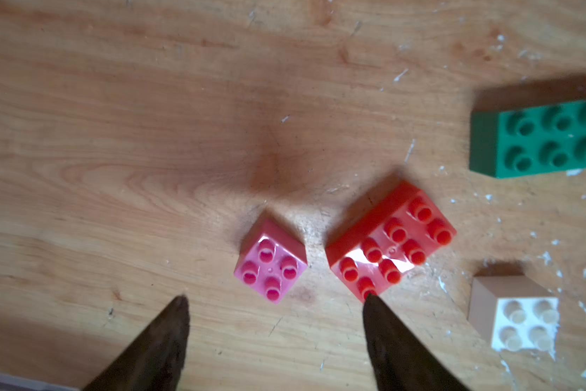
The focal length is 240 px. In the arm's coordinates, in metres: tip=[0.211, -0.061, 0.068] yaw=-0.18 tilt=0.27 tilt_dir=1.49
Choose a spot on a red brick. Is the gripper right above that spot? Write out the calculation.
Red brick: pixel (390, 239)
Going straight down, the gripper lands at: (274, 256)
Error right in the picture ≈ 0.062 m
Error up in the picture ≈ 0.011 m
Picture right, in the arm's axes = (cos(yaw), sin(yaw)) = (cos(-0.18), sin(-0.18)) = (0.984, -0.179)
Picture up, in the arm's axes = (-sin(yaw), cos(yaw)) = (0.179, 0.984)
Move = error right · picture right + error up · picture up = 0.062 · (0.984, -0.179) + 0.011 · (0.179, 0.984) = (0.063, 0.000) m
Target = tip + move = (0.211, -0.061) + (0.063, 0.000) = (0.274, -0.061) m
Length of the move = √(0.063² + 0.000²) = 0.063 m
Lined up (within 0.02 m)? 0.063 ≥ 0.02, so no
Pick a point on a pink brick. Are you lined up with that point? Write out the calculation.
Pink brick: pixel (271, 261)
Going straight down, the gripper lands at: (274, 256)
Error right in the picture ≈ -0.002 m
Error up in the picture ≈ -0.001 m
Picture right, in the arm's axes = (cos(yaw), sin(yaw)) = (cos(-0.18), sin(-0.18)) = (0.984, -0.179)
Picture up, in the arm's axes = (-sin(yaw), cos(yaw)) = (0.179, 0.984)
Move = error right · picture right + error up · picture up = -0.002 · (0.984, -0.179) + (-0.001) · (0.179, 0.984) = (-0.002, -0.001) m
Target = tip + move = (0.211, -0.061) + (-0.002, -0.001) = (0.209, -0.062) m
Length of the move = √((-0.002)² + (-0.001)²) = 0.002 m
Lined up (within 0.02 m)? 0.002 < 0.02, so yes
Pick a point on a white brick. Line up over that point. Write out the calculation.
White brick: pixel (515, 319)
Going straight down, the gripper lands at: (274, 256)
Error right in the picture ≈ 0.133 m
Error up in the picture ≈ -0.034 m
Picture right, in the arm's axes = (cos(yaw), sin(yaw)) = (cos(-0.18), sin(-0.18)) = (0.984, -0.179)
Picture up, in the arm's axes = (-sin(yaw), cos(yaw)) = (0.179, 0.984)
Move = error right · picture right + error up · picture up = 0.133 · (0.984, -0.179) + (-0.034) · (0.179, 0.984) = (0.125, -0.057) m
Target = tip + move = (0.211, -0.061) + (0.125, -0.057) = (0.336, -0.118) m
Length of the move = √(0.125² + (-0.057)²) = 0.137 m
Already lined up (within 0.02 m)? 0.137 ≥ 0.02, so no
